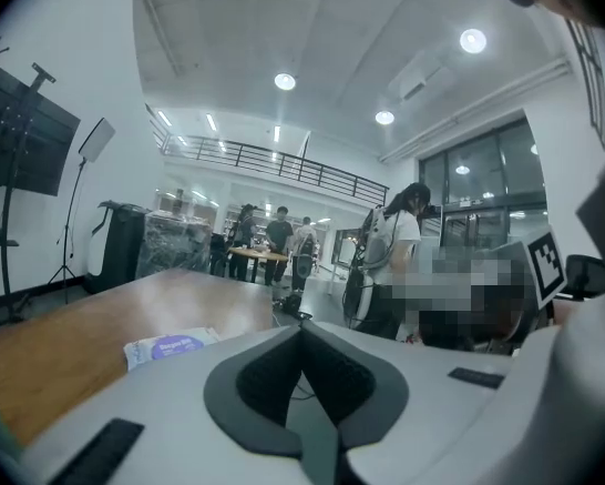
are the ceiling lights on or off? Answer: The ceiling lights are on.
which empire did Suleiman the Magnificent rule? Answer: the Ottoman Empire
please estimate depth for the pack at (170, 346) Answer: 0.26 m
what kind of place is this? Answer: a large indoor workspace with a railed upper level
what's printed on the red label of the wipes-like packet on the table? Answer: The label on that packet is purple, not red.
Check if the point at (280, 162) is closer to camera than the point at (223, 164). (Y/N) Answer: N
